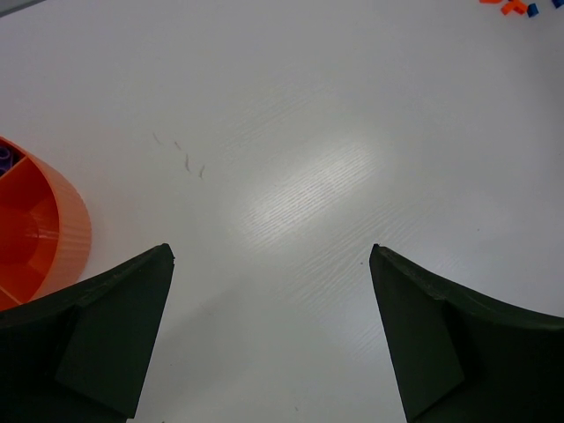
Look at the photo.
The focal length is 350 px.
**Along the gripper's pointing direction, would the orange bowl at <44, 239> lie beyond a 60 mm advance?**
yes

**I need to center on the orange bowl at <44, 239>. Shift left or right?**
left

